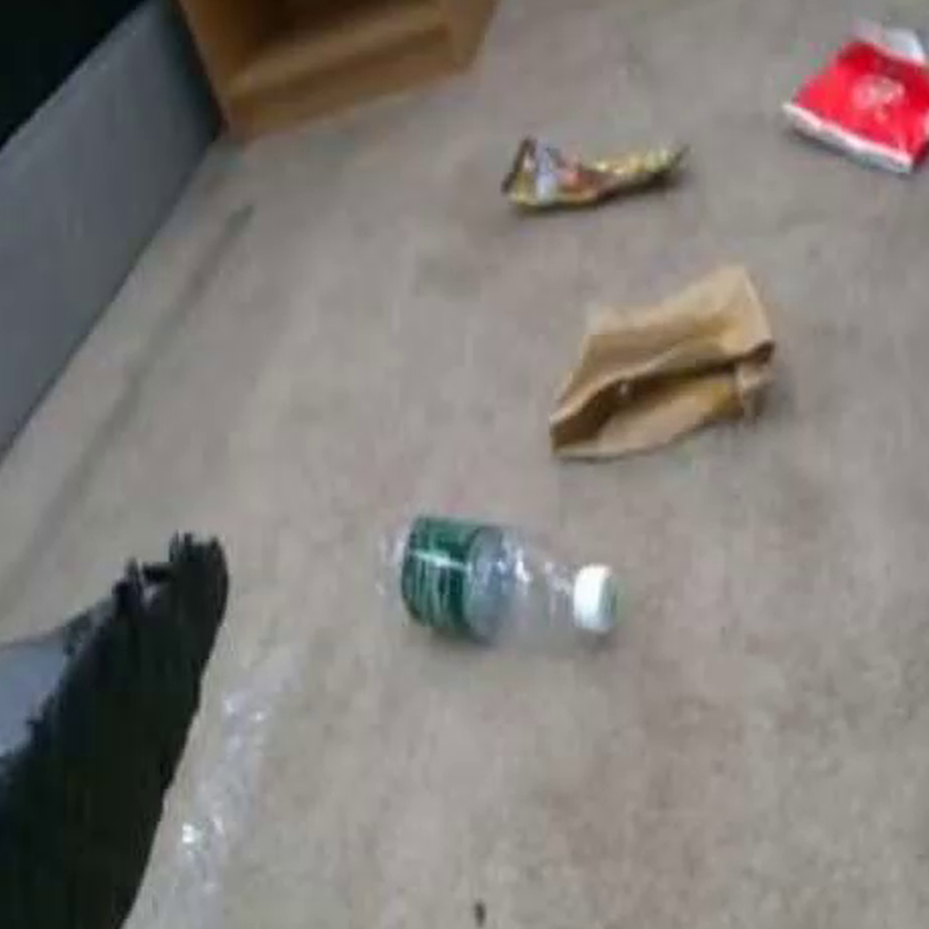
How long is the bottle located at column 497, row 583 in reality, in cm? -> I make the bottle located at column 497, row 583 about 15.7 cm.
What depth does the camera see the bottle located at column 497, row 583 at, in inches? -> The camera is 25.9 in from the bottle located at column 497, row 583.
